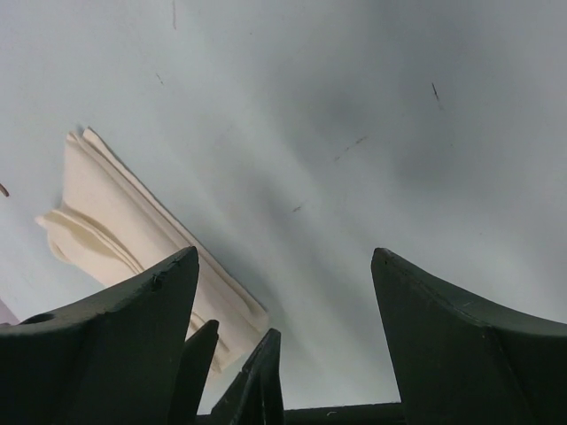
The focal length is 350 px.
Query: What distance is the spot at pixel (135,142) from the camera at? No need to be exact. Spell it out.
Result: Two hundred seventy-four millimetres
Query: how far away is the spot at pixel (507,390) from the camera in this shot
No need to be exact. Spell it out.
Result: Sixty-one millimetres
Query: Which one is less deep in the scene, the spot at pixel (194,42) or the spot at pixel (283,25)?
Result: The spot at pixel (283,25)
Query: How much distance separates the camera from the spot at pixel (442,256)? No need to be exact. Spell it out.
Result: One hundred eighty-two millimetres
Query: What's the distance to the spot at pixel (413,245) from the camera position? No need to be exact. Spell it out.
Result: One hundred eighty-nine millimetres
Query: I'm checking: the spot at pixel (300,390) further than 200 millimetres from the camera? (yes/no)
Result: Yes
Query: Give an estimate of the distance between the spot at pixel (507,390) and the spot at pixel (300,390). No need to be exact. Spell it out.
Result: Two hundred eighty-five millimetres
